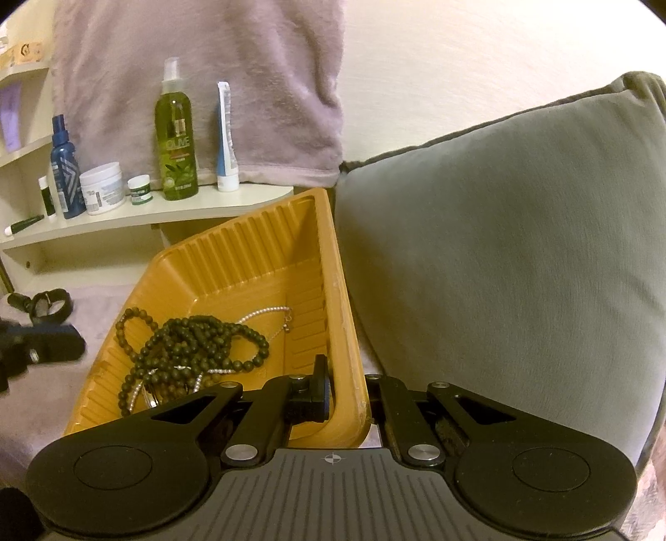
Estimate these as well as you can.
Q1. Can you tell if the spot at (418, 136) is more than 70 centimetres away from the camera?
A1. no

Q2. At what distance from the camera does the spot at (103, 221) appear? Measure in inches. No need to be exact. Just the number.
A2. 12

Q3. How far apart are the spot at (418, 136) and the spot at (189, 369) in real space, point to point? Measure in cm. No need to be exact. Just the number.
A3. 42

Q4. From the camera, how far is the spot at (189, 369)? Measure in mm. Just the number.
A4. 211

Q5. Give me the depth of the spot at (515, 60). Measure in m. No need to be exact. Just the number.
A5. 0.34

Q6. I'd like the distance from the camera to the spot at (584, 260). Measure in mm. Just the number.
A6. 127

